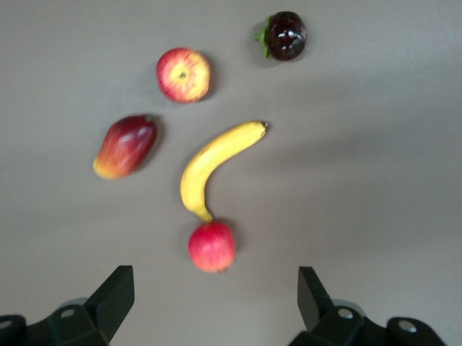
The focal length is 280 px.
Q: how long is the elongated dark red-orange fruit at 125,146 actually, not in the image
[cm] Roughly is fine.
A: Roughly 11 cm.
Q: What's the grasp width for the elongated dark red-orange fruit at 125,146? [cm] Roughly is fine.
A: roughly 7 cm
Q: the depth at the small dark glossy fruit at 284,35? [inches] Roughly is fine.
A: Roughly 14 in from the viewpoint.
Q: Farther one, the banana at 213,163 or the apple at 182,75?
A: The more distant is the banana.
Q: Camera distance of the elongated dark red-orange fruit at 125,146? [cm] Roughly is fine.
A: Approximately 41 cm.
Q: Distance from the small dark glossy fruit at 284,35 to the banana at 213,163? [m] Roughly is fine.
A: roughly 0.20 m
